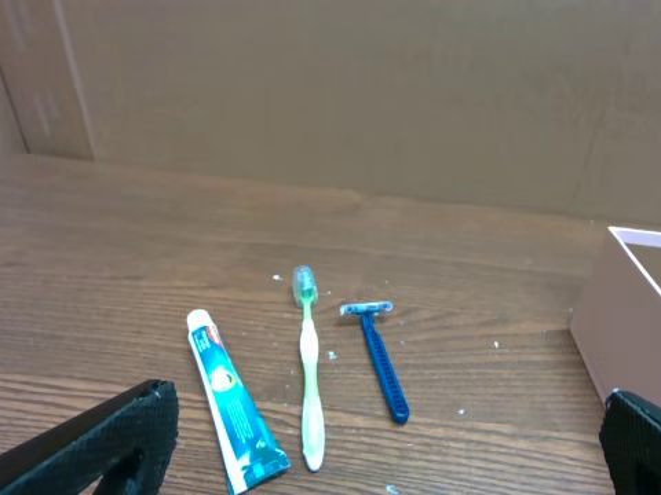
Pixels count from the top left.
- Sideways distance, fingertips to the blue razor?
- left: 17 millimetres
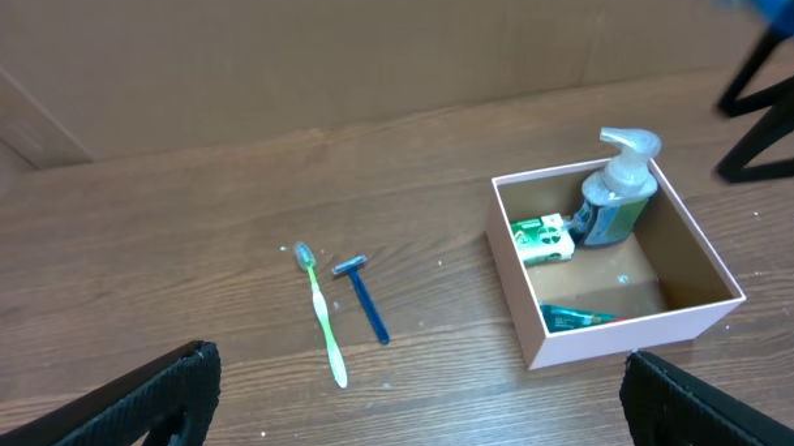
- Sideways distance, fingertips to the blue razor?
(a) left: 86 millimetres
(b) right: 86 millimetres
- a
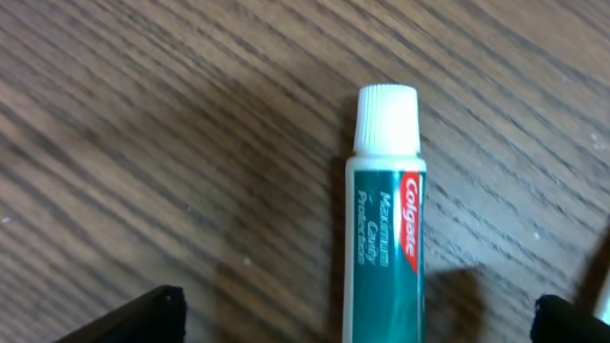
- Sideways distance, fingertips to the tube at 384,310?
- right: 8 millimetres
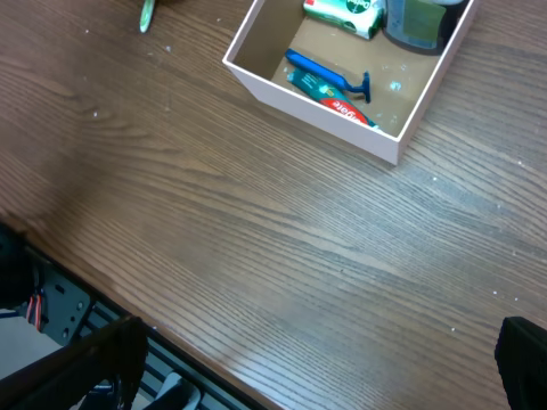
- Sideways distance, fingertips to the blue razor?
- left: 6 millimetres
